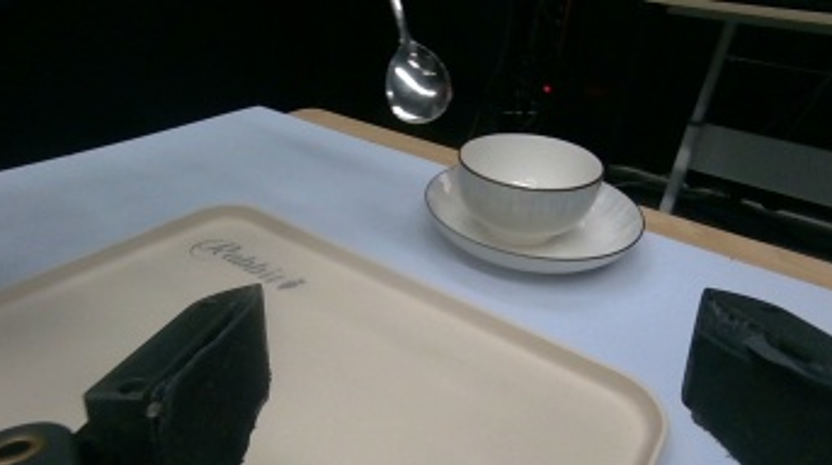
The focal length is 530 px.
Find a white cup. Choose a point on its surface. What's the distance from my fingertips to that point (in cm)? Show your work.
Where the fingertips would meet: pixel (465, 321), depth ≈ 11.2 cm
White cup: pixel (544, 175), depth ≈ 44.9 cm
Ahead = object depth - fingertip depth = 44.9 - 11.2 = 33.7 cm
Right of the fingertips ≈ 9.4 cm
Down from the fingertips ≈ -10.4 cm
Distance = √(ahead² + right² + down²) = √(33.7² + 9.4² + (-10.4)²) = 36.5 cm
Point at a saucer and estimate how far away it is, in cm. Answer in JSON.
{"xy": [580, 250], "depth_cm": 41.8}
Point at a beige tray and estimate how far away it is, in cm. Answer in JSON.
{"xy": [454, 451], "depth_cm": 26.5}
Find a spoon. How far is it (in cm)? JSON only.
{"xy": [418, 88], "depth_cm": 31.2}
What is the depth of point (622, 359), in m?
0.333
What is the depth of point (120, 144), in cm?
57.4
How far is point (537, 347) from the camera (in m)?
0.326
